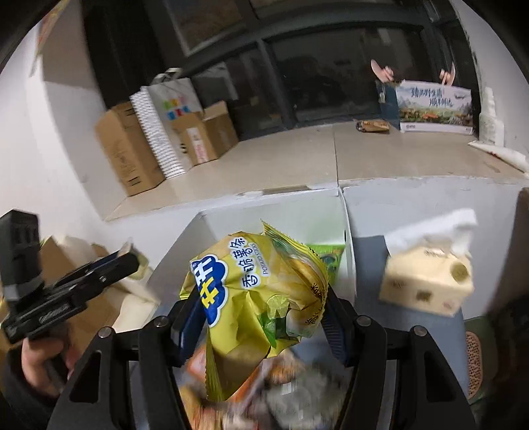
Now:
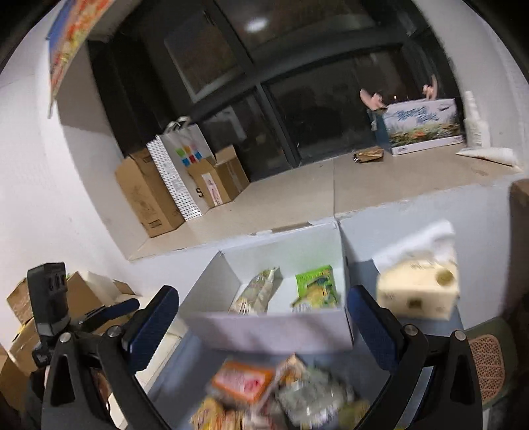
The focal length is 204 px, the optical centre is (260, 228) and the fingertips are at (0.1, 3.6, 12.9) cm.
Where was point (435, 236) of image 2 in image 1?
[459, 223]
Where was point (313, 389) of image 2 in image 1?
[308, 392]
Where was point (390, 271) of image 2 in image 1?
[402, 255]
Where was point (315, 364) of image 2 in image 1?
[313, 364]
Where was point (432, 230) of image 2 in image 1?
[454, 216]
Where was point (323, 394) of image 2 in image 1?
[319, 398]
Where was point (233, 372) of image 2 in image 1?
[211, 359]
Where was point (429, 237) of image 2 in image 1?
[452, 224]
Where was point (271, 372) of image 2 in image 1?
[257, 365]
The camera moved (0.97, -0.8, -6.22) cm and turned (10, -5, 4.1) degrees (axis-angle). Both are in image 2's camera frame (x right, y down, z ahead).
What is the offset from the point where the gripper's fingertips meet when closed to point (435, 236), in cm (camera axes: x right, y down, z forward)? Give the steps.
In image 1: (459, 223)
Lens distortion: too large to triangulate
Depth ~ 18.9 cm
Right of the camera ~ 22.5 cm
Down from the camera ~ 0.9 cm
Offset = (right, down, depth) - fingertips = (22.5, 0.9, 18.9) - (0.1, 3.6, 12.9) = (22.4, -2.7, 6.0) cm
Between the fingers? no
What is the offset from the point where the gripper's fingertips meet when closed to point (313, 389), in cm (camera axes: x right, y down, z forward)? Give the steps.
In image 1: (308, 392)
Lens distortion: significant, but it mostly cancels in the depth
With the camera's turn undone = (308, 392) rotated by (-10, 5, -4.1) degrees = (354, 462)
Shift in y = 462 - 389 = 73 px
Pixels from centre = 462 - 228 = 234 px
Depth = (focal length * move down - pixels from centre * move ahead) / shift = (204 * (-0.8) - 234 * (-6.22)) / 73 = (-163.2 - (-1455.48)) / 73 = 1292.28 / 73 = 17.7 cm
Right of the camera ~ 6.2 cm
Down from the camera ~ 18.8 cm
Offset = (right, down, depth) - fingertips = (6.2, 18.8, 17.7) - (0.1, 3.6, 12.9) = (6.1, 15.2, 4.8) cm
Between the fingers? no
